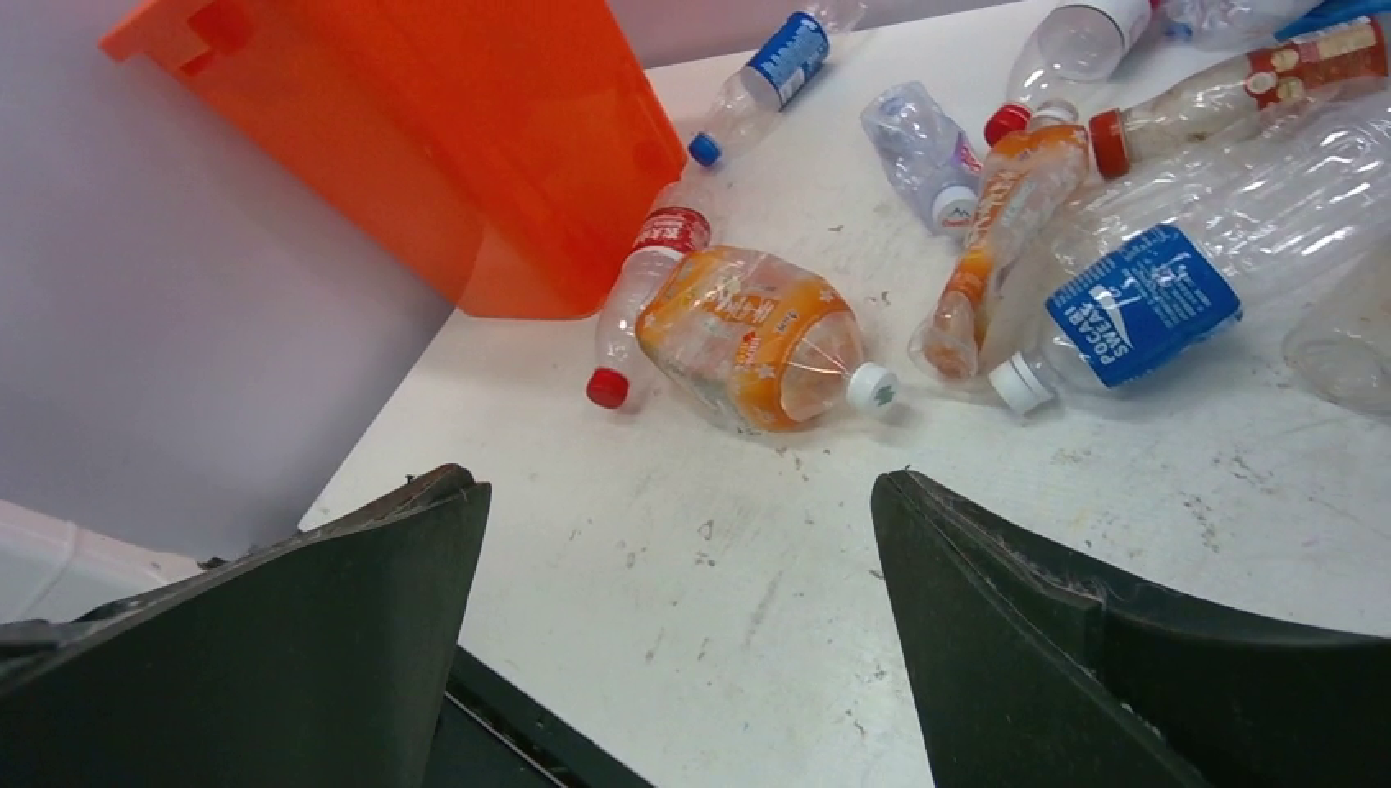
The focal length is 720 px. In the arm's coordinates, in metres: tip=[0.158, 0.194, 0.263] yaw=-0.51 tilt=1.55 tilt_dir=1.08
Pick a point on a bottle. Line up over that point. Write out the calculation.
Bottle: pixel (745, 327)
Where the gripper would land: (957, 741)
Error right in the image ~ -0.066 m
Error up in the image ~ 0.244 m
Image right, in the arm's axes = (cos(yaw), sin(yaw)) = (cos(-0.51), sin(-0.51)) = (0.873, -0.488)
Image up, in the arm's axes = (-sin(yaw), cos(yaw)) = (0.488, 0.873)
Move = error right * image right + error up * image up = -0.066 * (0.873, -0.488) + 0.244 * (0.488, 0.873) = (0.061, 0.245) m
New position = tip + move = (0.158, 0.194) + (0.061, 0.245) = (0.219, 0.439) m
Length of the move = sqrt(0.061**2 + 0.245**2) = 0.252 m
Lined up already (within 0.02 m)? 0.252 >= 0.02, so no
